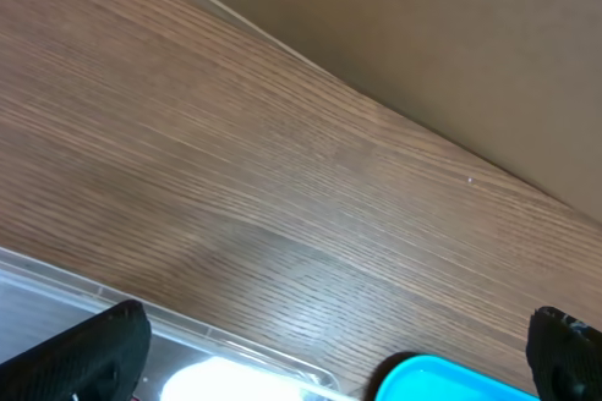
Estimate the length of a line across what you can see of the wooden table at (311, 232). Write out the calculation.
Real size ≈ 24.8 cm
Opposite edges: (268, 344), (365, 99)
Size in pixels = √((365 - 268)² + (344 - 99)²) = 264 px
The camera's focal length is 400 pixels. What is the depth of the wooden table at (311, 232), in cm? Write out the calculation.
Distance from the camera = focal length · real size / size in pixels = 400 · 24.8 / 264 = 37.6 cm
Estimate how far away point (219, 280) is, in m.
0.323
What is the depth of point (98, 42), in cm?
34.4
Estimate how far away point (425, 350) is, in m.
0.361
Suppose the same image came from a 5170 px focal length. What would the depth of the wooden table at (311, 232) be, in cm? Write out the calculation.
Distance from the camera = focal length · real size / size in pixels = 5170 · 24.8 / 264 = 485.7 cm
